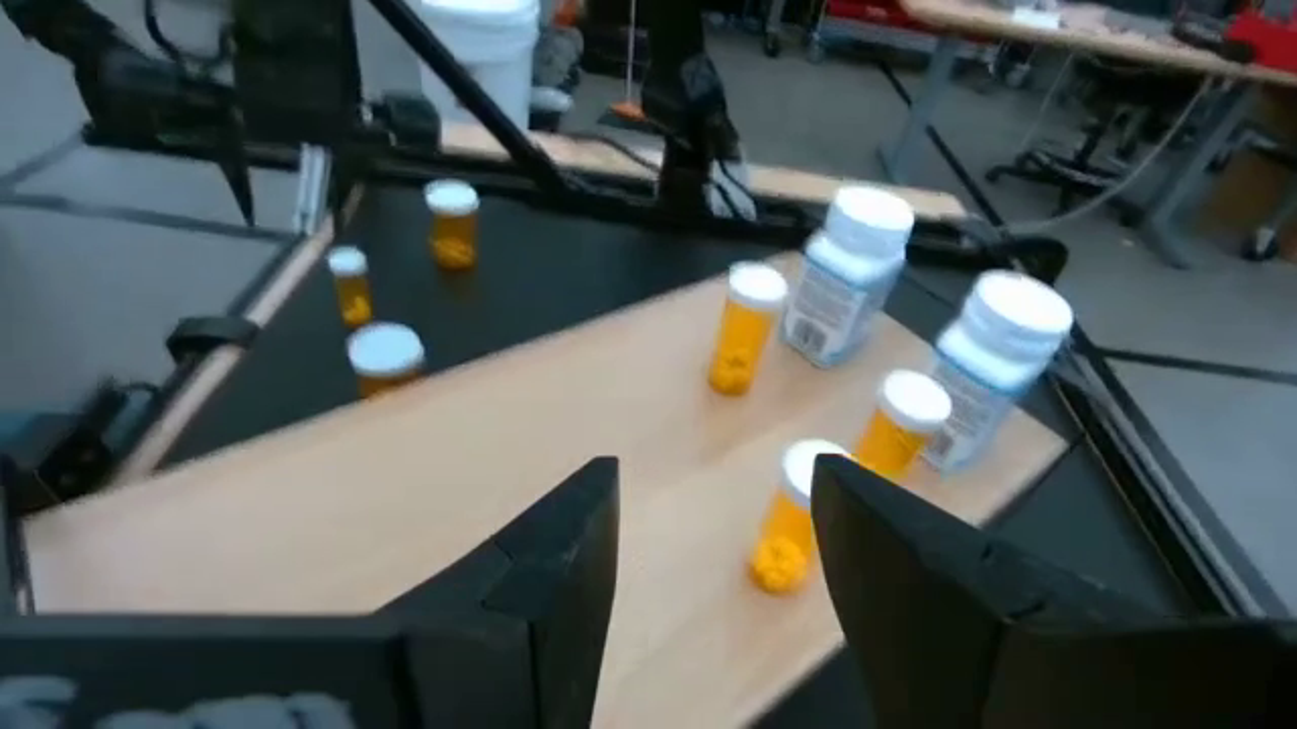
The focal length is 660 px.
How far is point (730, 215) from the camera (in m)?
0.719
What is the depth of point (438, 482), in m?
0.262
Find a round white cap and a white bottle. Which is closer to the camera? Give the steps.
Round white cap: pixel (386, 347), depth ~ 43.2 cm
White bottle: pixel (854, 266), depth ~ 31.3 cm
Comparison: 31.3 < 43.2
Closer: white bottle
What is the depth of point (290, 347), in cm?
51.2
